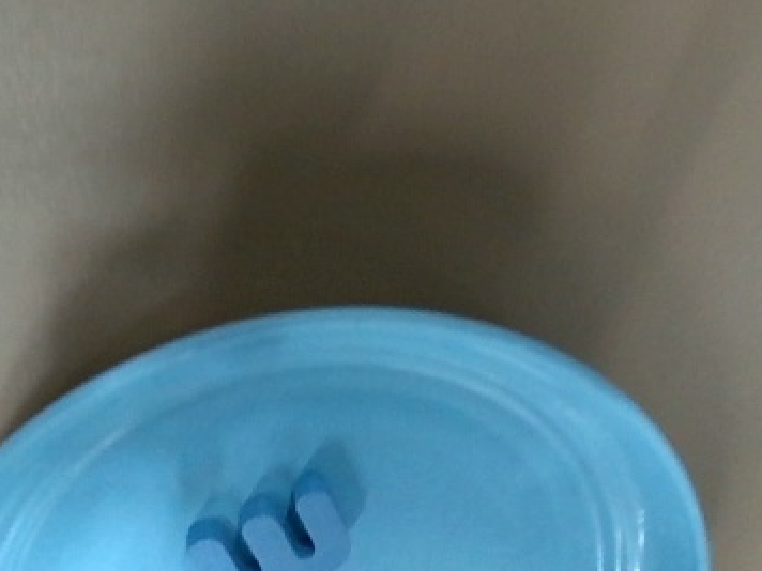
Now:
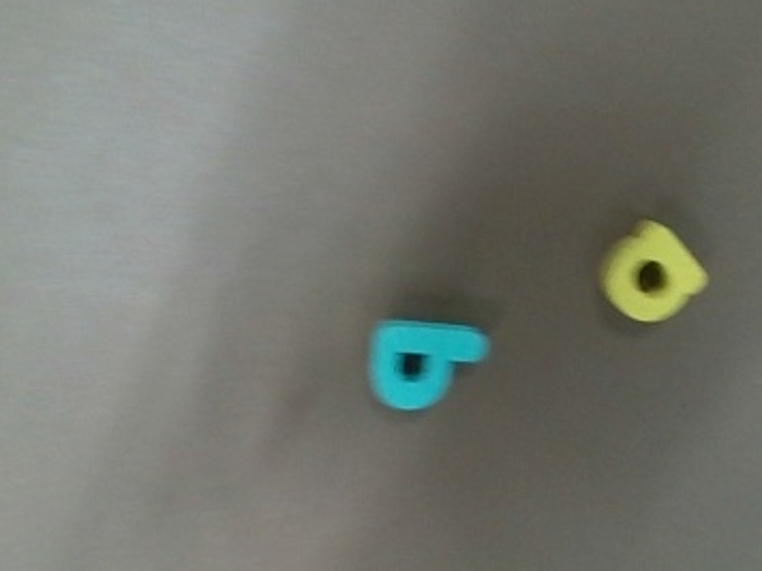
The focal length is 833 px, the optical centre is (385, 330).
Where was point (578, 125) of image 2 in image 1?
out of view
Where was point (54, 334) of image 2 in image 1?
out of view
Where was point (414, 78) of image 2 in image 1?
out of view
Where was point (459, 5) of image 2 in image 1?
out of view
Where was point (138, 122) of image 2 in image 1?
out of view
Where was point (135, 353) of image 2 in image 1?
out of view
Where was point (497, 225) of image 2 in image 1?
out of view
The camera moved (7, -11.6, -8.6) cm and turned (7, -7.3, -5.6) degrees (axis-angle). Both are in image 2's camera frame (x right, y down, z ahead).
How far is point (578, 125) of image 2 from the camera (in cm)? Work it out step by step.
Same point in image 1: out of view, so can't triangulate
Depth ≈ 23.4 cm
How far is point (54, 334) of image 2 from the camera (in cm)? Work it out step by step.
Same point in image 1: out of view, so can't triangulate
Depth ≈ 23.9 cm
